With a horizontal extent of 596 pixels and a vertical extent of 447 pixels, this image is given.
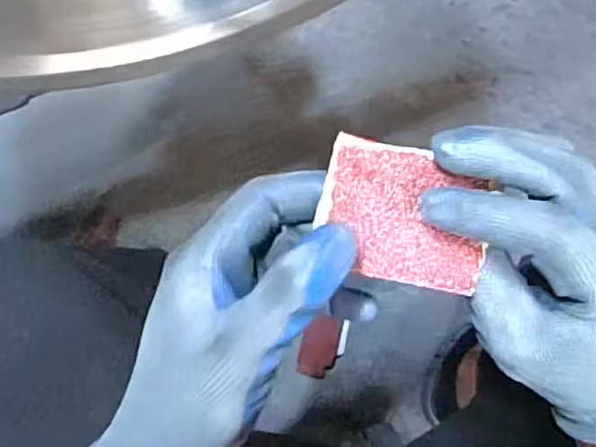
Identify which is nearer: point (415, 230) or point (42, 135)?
point (415, 230)

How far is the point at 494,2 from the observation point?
36.54 inches

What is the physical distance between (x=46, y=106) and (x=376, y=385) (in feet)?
1.940

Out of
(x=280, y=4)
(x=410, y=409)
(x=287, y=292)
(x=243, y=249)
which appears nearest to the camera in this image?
(x=287, y=292)

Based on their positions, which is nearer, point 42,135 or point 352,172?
point 352,172

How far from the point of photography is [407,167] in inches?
11.43

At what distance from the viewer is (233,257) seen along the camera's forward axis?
29.0cm

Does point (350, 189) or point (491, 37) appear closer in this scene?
point (350, 189)

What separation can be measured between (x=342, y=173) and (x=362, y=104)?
25.87 inches

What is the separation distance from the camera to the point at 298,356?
2.730 feet

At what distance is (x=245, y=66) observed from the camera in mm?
948

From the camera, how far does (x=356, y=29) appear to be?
3.097 ft

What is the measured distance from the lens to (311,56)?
0.919 meters

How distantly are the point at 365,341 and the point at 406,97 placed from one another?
13.86 inches

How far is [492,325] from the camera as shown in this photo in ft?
0.964

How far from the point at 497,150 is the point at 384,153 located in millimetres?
50

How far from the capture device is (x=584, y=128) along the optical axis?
0.894 metres

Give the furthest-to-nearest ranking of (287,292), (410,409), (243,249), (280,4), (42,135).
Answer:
(42,135), (410,409), (280,4), (243,249), (287,292)

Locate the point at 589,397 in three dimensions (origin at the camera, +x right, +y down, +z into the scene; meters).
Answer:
(0.138, 0.082, 0.302)

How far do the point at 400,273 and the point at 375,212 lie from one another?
30 mm

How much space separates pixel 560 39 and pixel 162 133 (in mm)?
585

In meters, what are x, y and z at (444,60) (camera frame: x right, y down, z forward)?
(0.211, -0.234, 0.921)

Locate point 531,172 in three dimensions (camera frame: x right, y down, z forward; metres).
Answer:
(0.097, -0.021, 0.267)
